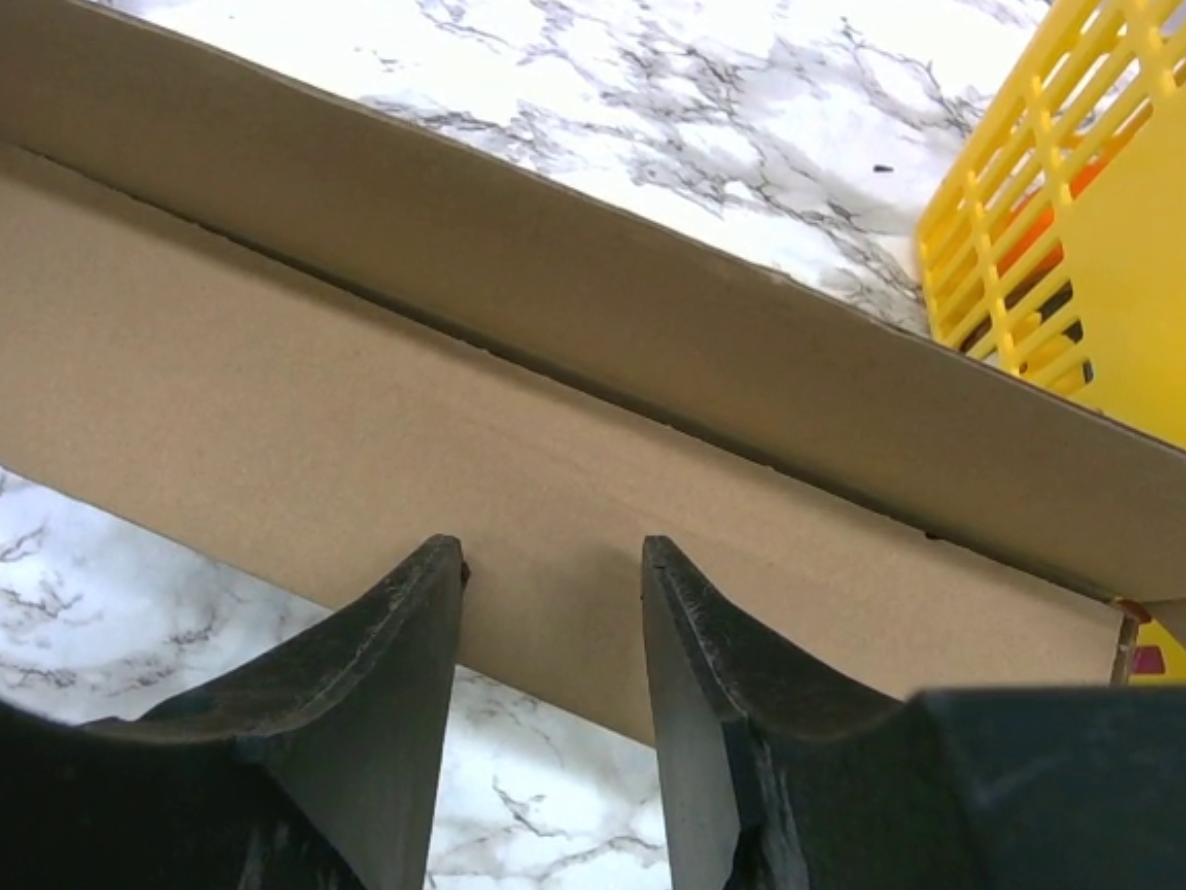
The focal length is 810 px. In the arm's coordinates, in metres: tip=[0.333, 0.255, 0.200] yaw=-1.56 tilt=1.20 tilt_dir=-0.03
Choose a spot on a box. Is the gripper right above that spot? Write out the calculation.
Box: at (229, 303)
Going straight down, the gripper lands at: (545, 564)
Error right in the image ≈ -0.062 m
Error up in the image ≈ 0.050 m
Image right, in the arm's axes = (cos(yaw), sin(yaw)) = (cos(-1.56), sin(-1.56)) = (0.011, -1.000)
Image up, in the arm's axes = (-sin(yaw), cos(yaw)) = (1.000, 0.011)
Move = error right × image right + error up × image up = -0.062 × (0.011, -1.000) + 0.050 × (1.000, 0.011) = (0.049, 0.063) m
Target = tip + move = (0.333, 0.255) + (0.049, 0.063) = (0.382, 0.318) m
Distance to move = √(0.049² + 0.063²) = 0.080 m
Lined up (within 0.02 m)? 0.080 ≥ 0.02, so no
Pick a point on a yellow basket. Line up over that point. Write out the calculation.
Yellow basket: at (1075, 235)
Going straight down, the gripper lands at: (545, 564)
Error right in the image ≈ 0.179 m
Error up in the image ≈ 0.123 m
Image right, in the arm's axes = (cos(yaw), sin(yaw)) = (cos(-1.56), sin(-1.56)) = (0.011, -1.000)
Image up, in the arm's axes = (-sin(yaw), cos(yaw)) = (1.000, 0.011)
Move = error right × image right + error up × image up = 0.179 × (0.011, -1.000) + 0.123 × (1.000, 0.011) = (0.125, -0.178) m
Target = tip + move = (0.333, 0.255) + (0.125, -0.178) = (0.458, 0.077) m
Distance to move = √(0.125² + (-0.178)²) = 0.218 m
Lined up before moving (within 0.02 m)? 0.218 ≥ 0.02, so no
